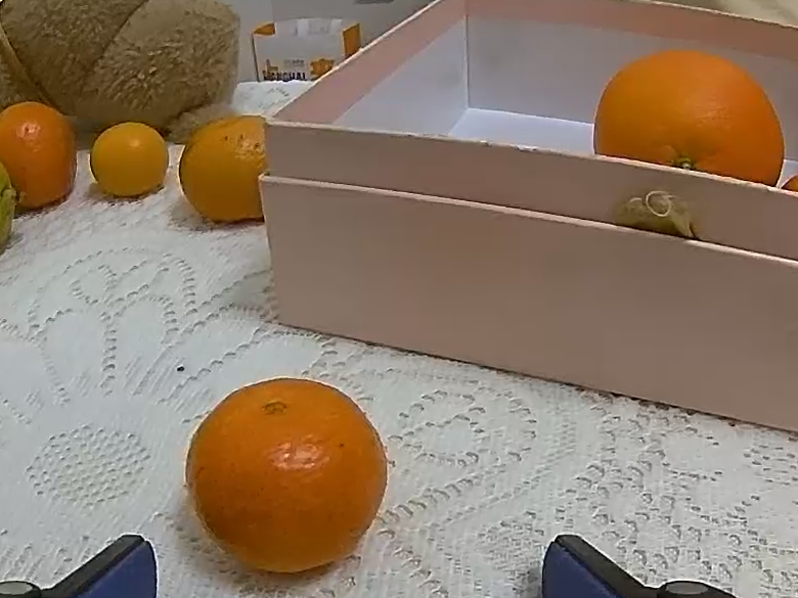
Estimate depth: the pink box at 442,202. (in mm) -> 188 millimetres from the camera.
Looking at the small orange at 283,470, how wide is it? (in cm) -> It measures about 4.0 centimetres.
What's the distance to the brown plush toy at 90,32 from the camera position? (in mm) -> Its depth is about 325 millimetres.
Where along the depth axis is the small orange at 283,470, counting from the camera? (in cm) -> About 14.4 centimetres.
